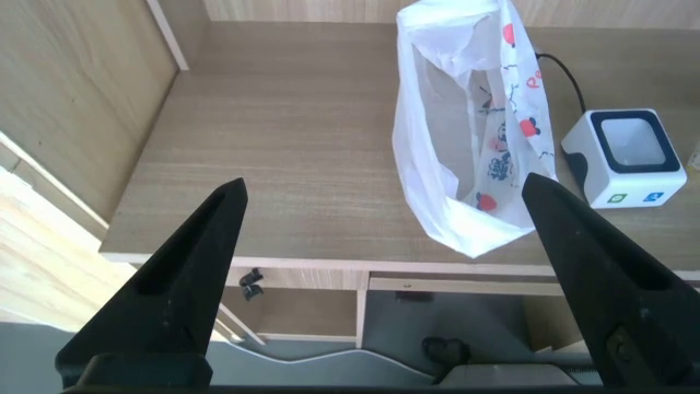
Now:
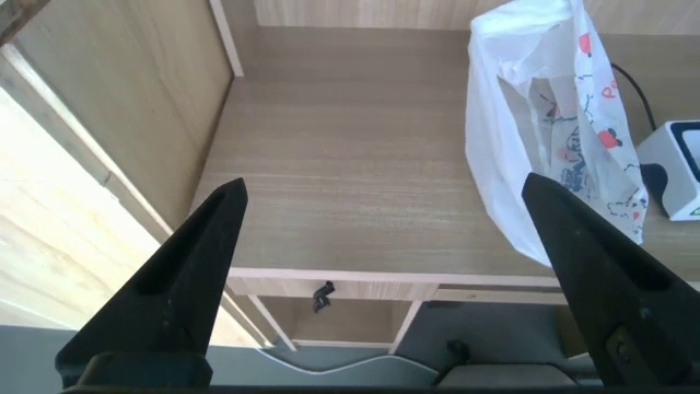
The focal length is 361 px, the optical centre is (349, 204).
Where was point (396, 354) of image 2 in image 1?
[364, 348]
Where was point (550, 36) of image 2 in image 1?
[481, 28]
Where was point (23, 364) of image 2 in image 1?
out of view
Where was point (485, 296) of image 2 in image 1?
[418, 284]
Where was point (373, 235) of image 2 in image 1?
[296, 223]
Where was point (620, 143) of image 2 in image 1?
[539, 132]
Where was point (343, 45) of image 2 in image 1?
[291, 39]
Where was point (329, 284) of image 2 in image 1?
[255, 271]
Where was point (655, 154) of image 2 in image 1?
[578, 143]
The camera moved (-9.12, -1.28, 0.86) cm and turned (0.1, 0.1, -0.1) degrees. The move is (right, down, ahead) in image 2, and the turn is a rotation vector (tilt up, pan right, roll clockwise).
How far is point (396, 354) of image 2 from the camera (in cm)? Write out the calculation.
Same point in image 1: (364, 348)
Lens distortion: small
Without the rotation = (364, 348) rotated by (-0.1, -0.1, 0.1) degrees = (363, 349)
Parallax in x = 363 - 396 = -33 px
Pixels from centre = 363 - 349 = 14 px
Depth = (focal length · move right - pixels from centre · move ahead) / parallax = (361 · (-9.12) - 14 · 0.86) / (-33) = (-3292.32 - 12.04) / (-33) = -3304.36 / (-33) = 100.1 cm
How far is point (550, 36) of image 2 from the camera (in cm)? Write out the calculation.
Same point in image 1: (481, 28)
Lens distortion: small
Without the rotation = (481, 28) rotated by (-0.1, -0.1, 0.1) degrees = (480, 29)
Parallax in x = 480 - 550 = -70 px
Pixels from centre = 480 - 349 = 131 px
Depth = (focal length · move right - pixels from centre · move ahead) / parallax = (361 · (-9.12) - 131 · 0.86) / (-70) = (-3292.32 - 112.66) / (-70) = -3404.98 / (-70) = 48.6 cm
